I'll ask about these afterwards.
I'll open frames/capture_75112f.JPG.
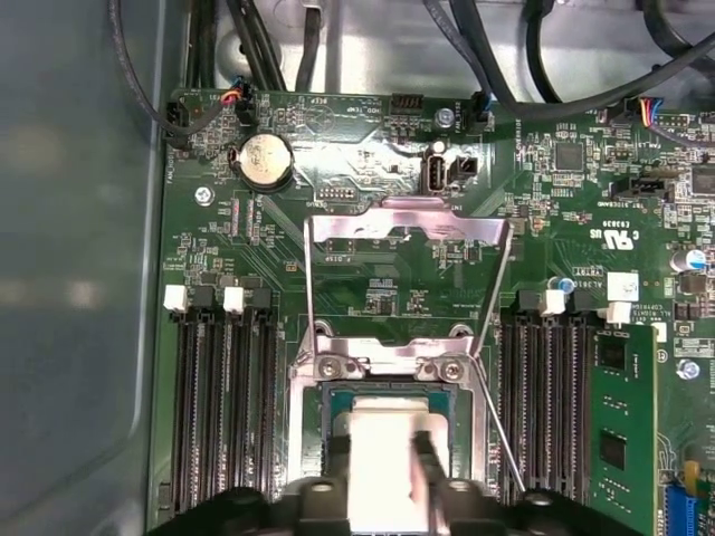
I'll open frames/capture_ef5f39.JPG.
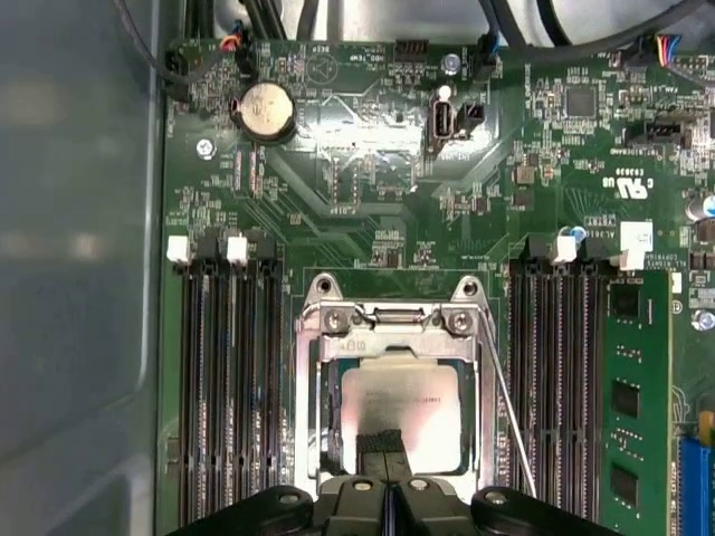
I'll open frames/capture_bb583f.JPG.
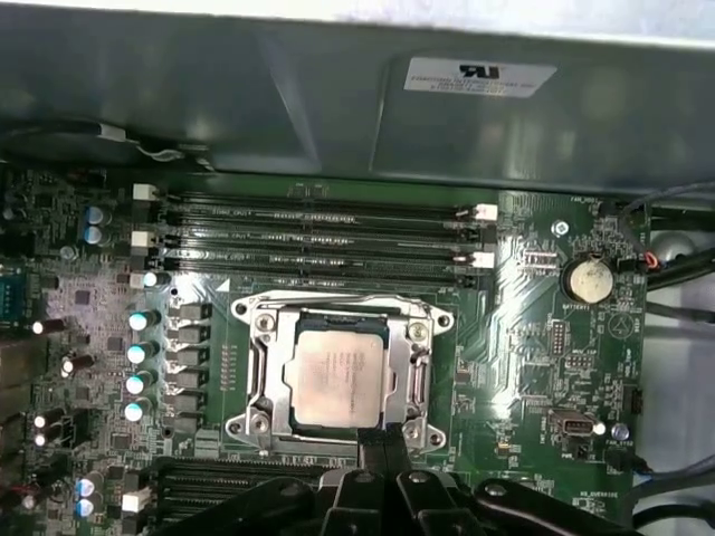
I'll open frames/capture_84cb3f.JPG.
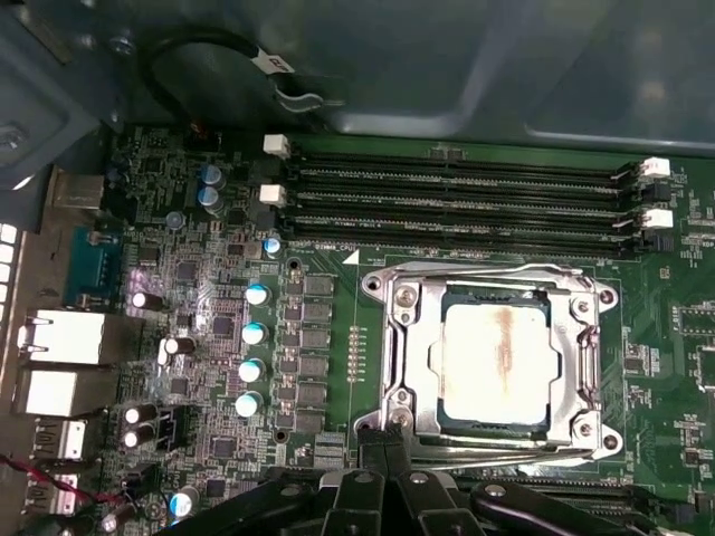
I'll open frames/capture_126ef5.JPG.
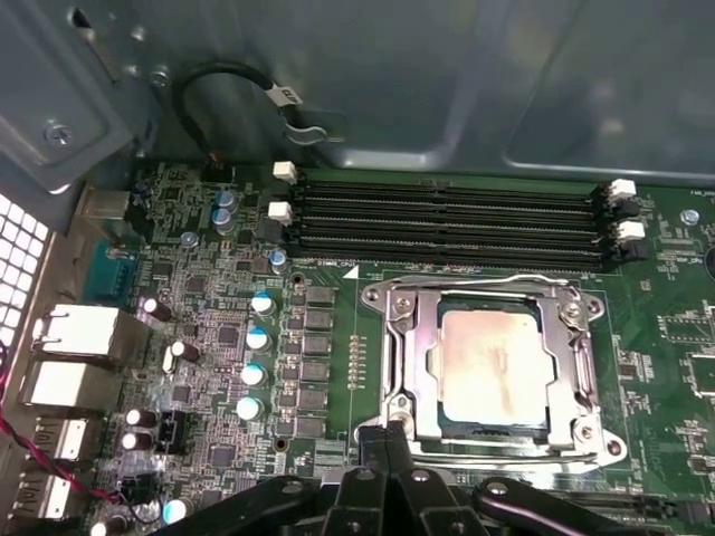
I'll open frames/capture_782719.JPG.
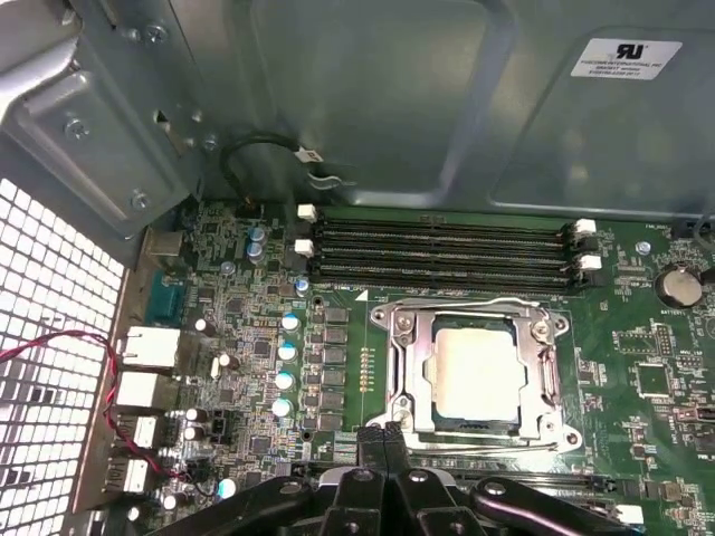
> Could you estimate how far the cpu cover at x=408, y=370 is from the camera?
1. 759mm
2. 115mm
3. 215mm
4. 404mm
3.
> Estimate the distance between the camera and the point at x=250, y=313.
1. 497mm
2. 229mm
2.
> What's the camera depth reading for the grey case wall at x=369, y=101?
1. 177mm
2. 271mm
1.
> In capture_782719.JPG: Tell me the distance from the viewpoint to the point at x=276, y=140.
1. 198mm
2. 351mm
1.
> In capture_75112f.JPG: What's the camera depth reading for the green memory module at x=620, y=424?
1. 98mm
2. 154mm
2.
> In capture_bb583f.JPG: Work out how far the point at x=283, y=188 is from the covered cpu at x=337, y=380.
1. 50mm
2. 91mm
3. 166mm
2.
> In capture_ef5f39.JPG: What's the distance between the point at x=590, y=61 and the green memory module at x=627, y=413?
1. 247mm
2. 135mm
2.
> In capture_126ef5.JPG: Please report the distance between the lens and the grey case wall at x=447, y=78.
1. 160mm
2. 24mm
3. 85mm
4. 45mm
1.
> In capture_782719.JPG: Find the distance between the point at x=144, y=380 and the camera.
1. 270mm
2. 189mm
2.
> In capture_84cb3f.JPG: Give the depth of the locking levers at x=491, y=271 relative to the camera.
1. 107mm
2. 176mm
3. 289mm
2.
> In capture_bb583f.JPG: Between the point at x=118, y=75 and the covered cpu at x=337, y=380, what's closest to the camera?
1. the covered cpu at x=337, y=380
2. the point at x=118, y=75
2.
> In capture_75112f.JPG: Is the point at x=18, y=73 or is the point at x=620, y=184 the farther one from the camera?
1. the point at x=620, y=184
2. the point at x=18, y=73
1.
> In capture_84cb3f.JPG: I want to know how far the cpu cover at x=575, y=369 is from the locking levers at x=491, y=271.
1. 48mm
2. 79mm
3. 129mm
1.
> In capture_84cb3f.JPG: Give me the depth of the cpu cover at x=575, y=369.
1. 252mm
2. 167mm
2.
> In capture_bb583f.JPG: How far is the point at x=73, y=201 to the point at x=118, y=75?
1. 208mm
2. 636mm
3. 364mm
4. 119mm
4.
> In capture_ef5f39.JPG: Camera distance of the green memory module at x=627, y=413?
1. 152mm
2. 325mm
1.
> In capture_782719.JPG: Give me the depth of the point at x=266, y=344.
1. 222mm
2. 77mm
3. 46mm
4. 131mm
1.
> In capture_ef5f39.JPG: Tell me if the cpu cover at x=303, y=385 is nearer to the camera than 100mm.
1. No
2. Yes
1.
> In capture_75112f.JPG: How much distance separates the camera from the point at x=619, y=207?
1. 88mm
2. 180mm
2.
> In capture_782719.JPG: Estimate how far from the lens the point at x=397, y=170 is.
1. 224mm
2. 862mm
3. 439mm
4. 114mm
1.
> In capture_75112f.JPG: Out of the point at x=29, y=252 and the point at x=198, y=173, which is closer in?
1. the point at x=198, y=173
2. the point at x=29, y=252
2.
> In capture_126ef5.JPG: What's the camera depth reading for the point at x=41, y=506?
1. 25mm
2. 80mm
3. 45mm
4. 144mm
4.
